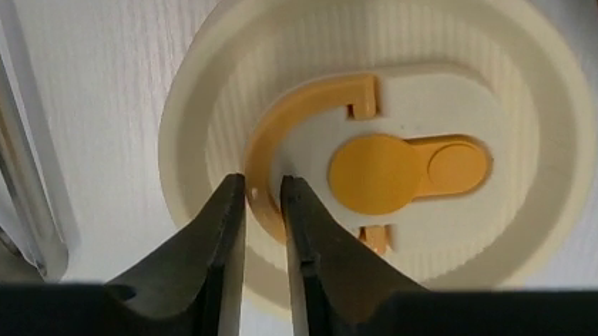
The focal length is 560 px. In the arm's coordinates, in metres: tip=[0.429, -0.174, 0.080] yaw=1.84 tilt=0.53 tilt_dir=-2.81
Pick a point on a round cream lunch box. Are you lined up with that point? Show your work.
Round cream lunch box: at (503, 60)
Going straight down, the gripper lands at: (270, 185)
Error right in the image ≈ 0.061 m
Error up in the image ≈ 0.035 m
Image right, in the arm's axes = (cos(yaw), sin(yaw)) = (cos(1.84), sin(1.84)) = (-0.266, 0.964)
Image up, in the arm's axes = (-sin(yaw), cos(yaw)) = (-0.964, -0.266)
Move = error right × image right + error up × image up = 0.061 × (-0.266, 0.964) + 0.035 × (-0.964, -0.266) = (-0.050, 0.049) m
Target = tip + move = (0.429, -0.174) + (-0.050, 0.049) = (0.379, -0.125) m
Length of the move = √((-0.050)² + 0.049²) = 0.070 m
Lined up (within 0.02 m)? 0.070 ≥ 0.02, so no
